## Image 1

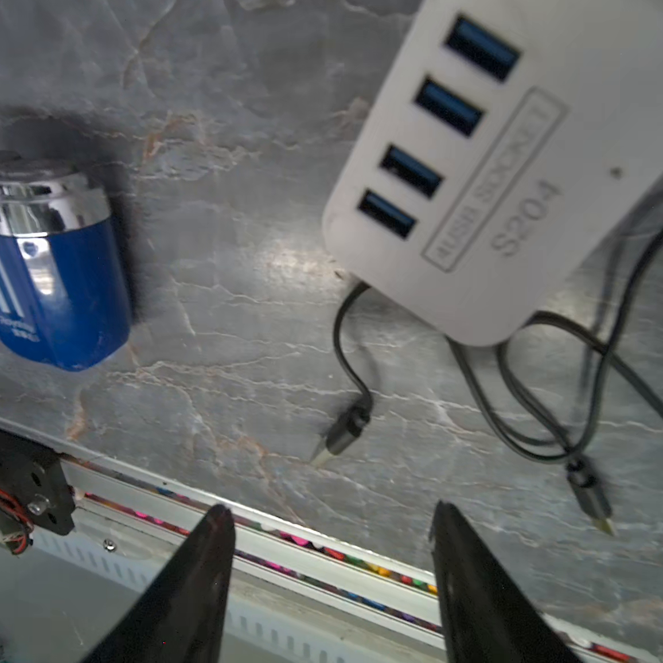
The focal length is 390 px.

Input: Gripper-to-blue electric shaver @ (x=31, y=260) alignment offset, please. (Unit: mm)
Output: left 93 mm, up 47 mm
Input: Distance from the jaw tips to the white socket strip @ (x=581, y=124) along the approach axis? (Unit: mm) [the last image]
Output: about 12 mm
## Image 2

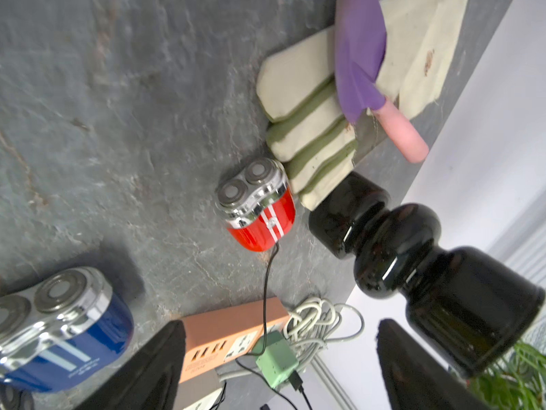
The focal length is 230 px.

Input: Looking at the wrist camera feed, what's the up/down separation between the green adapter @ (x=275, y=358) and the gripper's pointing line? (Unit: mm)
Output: down 186 mm
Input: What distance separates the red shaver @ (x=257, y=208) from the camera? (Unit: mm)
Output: about 154 mm
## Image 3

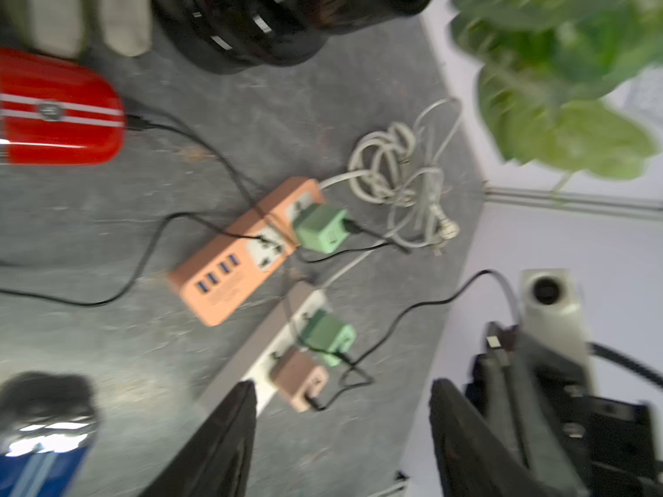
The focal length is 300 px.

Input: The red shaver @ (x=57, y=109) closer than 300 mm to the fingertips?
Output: yes
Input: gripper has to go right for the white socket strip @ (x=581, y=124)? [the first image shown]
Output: yes
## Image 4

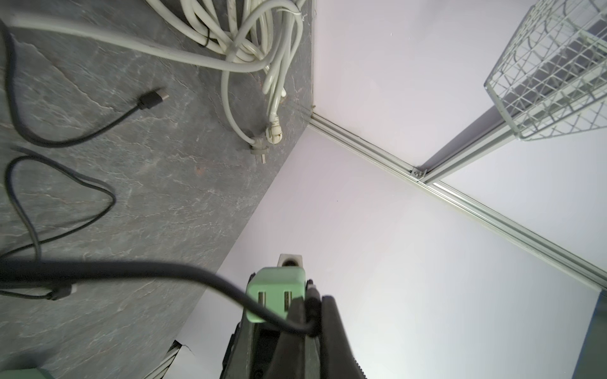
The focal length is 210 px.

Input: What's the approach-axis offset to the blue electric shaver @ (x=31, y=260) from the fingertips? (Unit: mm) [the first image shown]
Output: about 49 mm
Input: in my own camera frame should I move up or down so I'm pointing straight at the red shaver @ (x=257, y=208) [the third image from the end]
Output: up
